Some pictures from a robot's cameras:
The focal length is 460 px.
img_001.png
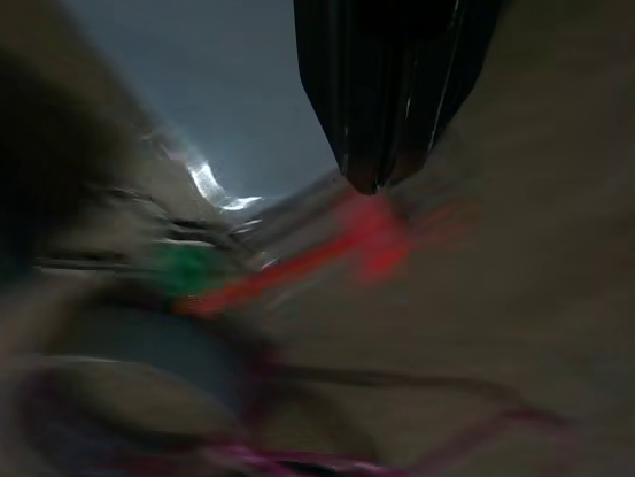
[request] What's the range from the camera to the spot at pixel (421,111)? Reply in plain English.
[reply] The estimated depth of the spot at pixel (421,111) from the camera is 0.071 metres.
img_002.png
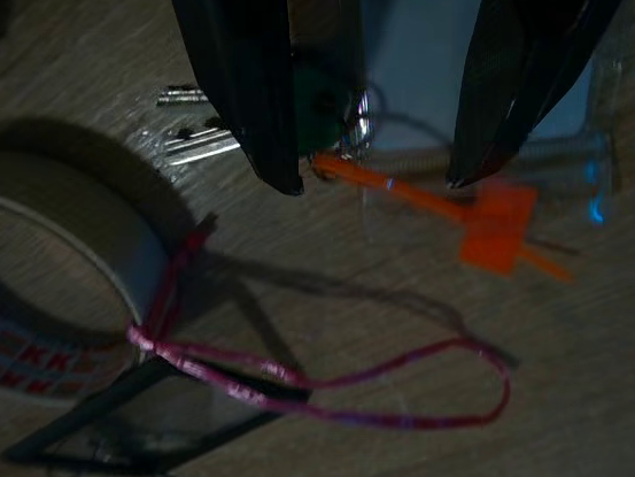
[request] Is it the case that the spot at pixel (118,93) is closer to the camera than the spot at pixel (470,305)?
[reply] Yes.
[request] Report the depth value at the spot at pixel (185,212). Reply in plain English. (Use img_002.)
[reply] The z-distance from the camera to the spot at pixel (185,212) is 0.135 metres.
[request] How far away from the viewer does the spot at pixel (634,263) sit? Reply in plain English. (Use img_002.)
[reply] The estimated depth of the spot at pixel (634,263) from the camera is 0.139 metres.
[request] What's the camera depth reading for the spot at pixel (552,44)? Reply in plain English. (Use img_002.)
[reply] The range from the camera to the spot at pixel (552,44) is 0.062 metres.
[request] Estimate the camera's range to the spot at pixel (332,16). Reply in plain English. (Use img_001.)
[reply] From where the picture was taken, the spot at pixel (332,16) is about 0.060 metres away.
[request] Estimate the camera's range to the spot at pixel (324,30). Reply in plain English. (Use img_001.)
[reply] Along the camera's viewing axis, the spot at pixel (324,30) is 0.062 metres out.
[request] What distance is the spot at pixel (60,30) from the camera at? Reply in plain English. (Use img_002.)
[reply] Looking through the camera, the spot at pixel (60,30) is about 0.111 metres away.
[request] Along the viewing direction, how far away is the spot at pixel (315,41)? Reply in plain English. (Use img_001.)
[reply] The camera is separated from the spot at pixel (315,41) by 0.065 metres.
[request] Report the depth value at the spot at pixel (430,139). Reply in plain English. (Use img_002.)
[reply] The image puts the spot at pixel (430,139) at a depth of 0.114 metres.
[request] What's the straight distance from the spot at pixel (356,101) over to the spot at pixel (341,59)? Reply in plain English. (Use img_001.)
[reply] The distance from the spot at pixel (356,101) to the spot at pixel (341,59) is 0.007 metres.
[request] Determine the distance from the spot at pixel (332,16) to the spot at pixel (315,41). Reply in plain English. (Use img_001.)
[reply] The spot at pixel (315,41) lies at a distance from the spot at pixel (332,16) of about 0.005 metres.
